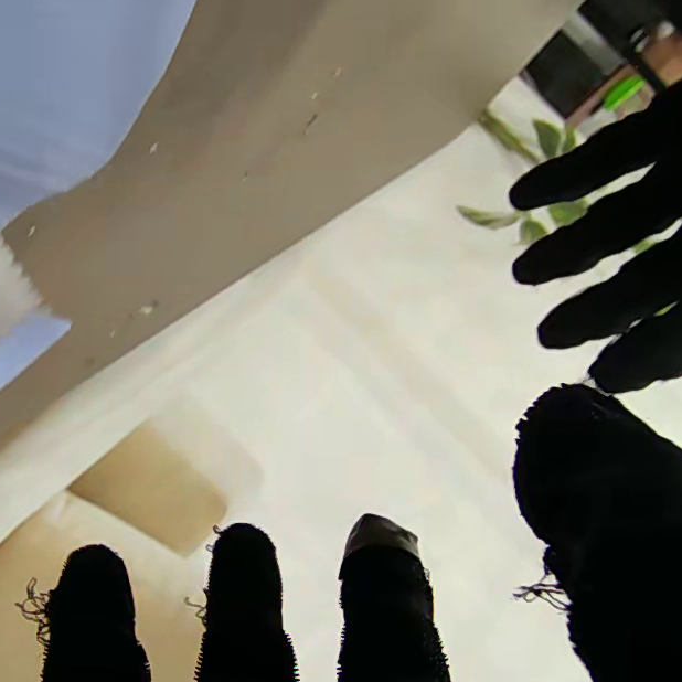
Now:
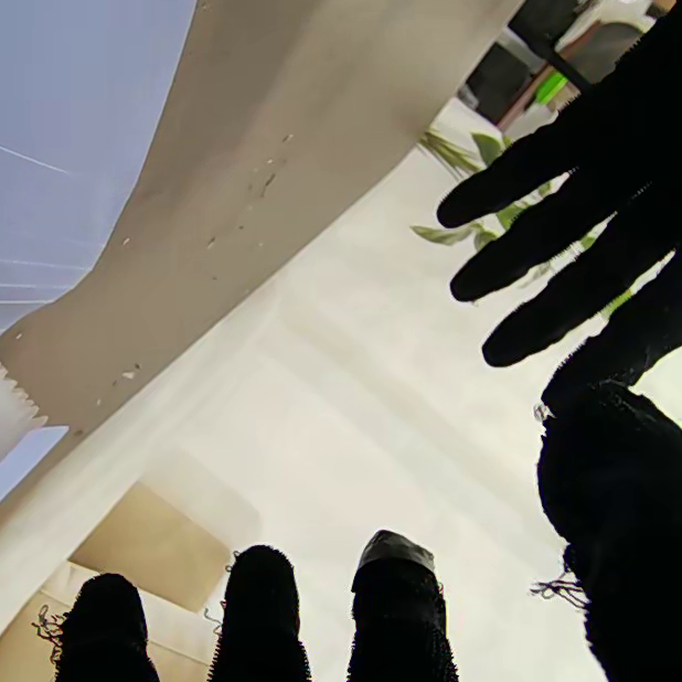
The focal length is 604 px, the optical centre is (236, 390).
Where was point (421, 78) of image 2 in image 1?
[485, 50]
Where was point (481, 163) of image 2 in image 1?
[539, 150]
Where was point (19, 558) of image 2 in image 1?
[16, 483]
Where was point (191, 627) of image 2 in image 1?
[180, 574]
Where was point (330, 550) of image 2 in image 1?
[328, 520]
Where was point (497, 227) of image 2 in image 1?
[546, 219]
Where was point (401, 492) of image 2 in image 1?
[404, 471]
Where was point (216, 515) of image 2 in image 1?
[219, 467]
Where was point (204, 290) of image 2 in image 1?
[233, 233]
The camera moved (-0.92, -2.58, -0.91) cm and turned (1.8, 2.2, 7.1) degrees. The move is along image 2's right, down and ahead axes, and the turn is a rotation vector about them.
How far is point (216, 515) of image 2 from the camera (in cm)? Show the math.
In image 1: (219, 467)
Lens distortion: small
With the camera's turn undone = (219, 467) rotated by (-1.8, -2.2, -7.1) degrees = (207, 489)
Shift in y = 489 - 515 = -26 px
Pixels from centre = 489 - 390 = 99 px
Depth = (focal length * move down - pixels from centre * move ahead) / shift = (604 * (-2.58) - 99 * (-0.91)) / (-26) = (-1558.32 - (-90.09)) / (-26) = -1468.23 / (-26) = 56.5 cm
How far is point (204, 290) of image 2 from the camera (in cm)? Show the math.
In image 1: (233, 233)
Lens distortion: small
With the camera's turn undone = (233, 233) rotated by (-1.8, -2.2, -7.1) degrees = (192, 256)
Shift in y = 256 - 290 = -34 px
Pixels from centre = 256 - 390 = -134 px
Depth = (focal length * move down - pixels from centre * move ahead) / shift = (604 * (-2.58) - (-134) * (-0.91)) / (-34) = (-1558.32 - 121.94) / (-34) = -1680.26 / (-34) = 49.4 cm
